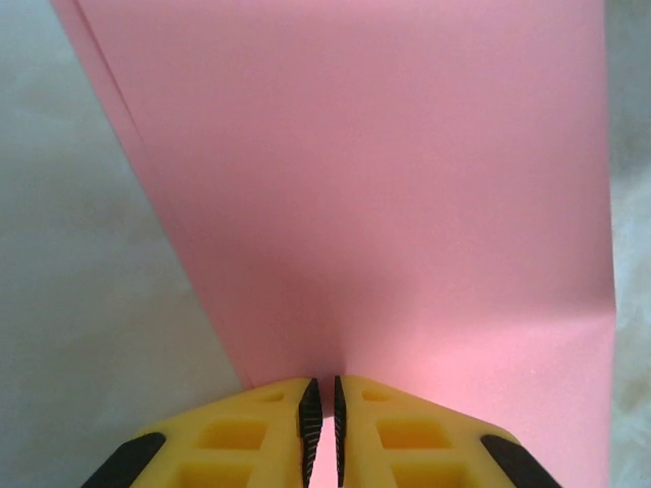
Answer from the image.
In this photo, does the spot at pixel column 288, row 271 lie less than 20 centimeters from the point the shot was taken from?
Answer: Yes.
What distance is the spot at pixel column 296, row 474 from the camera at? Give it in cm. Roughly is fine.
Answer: Depth: 7 centimeters.
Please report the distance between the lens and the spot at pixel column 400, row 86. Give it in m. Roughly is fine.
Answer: 0.08 meters or so.
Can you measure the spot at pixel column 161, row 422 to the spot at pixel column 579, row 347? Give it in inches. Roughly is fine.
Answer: About 5 inches apart.
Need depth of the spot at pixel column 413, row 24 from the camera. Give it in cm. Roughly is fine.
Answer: It's 8 centimeters away.
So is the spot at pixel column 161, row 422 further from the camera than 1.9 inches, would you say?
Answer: Yes.
